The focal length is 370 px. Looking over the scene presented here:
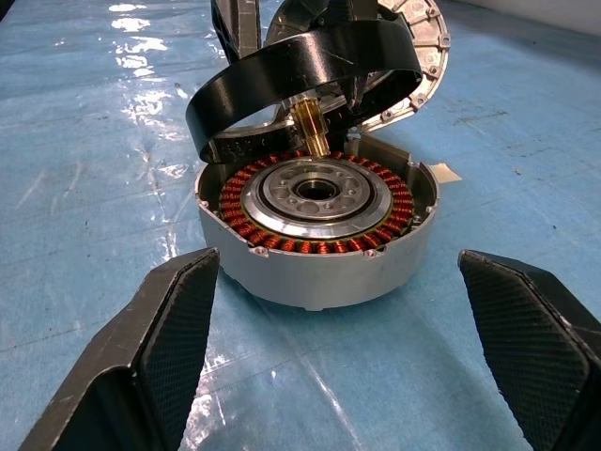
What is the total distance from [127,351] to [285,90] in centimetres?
7.8

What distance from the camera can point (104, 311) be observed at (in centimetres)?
14.5

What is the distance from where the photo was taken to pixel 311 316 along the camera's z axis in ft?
0.469

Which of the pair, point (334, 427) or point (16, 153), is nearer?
point (334, 427)

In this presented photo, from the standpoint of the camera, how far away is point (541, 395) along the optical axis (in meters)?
0.069

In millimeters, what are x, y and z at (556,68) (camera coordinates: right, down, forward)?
(278, -174, 390)

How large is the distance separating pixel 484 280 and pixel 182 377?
74mm

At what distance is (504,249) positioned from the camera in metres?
0.173

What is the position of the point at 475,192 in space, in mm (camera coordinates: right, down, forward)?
(101, -21, 207)

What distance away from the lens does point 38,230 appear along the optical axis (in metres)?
0.179

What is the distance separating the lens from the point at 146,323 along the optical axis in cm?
6.6

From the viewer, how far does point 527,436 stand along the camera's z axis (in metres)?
0.073

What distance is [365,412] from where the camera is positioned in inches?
4.63

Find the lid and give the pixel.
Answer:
(418, 41)

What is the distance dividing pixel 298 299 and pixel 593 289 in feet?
0.429

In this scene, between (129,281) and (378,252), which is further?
(129,281)

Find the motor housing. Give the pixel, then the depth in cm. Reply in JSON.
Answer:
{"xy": [319, 259], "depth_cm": 11.1}

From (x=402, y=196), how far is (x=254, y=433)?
0.332ft

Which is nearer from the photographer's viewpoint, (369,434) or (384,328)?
(369,434)
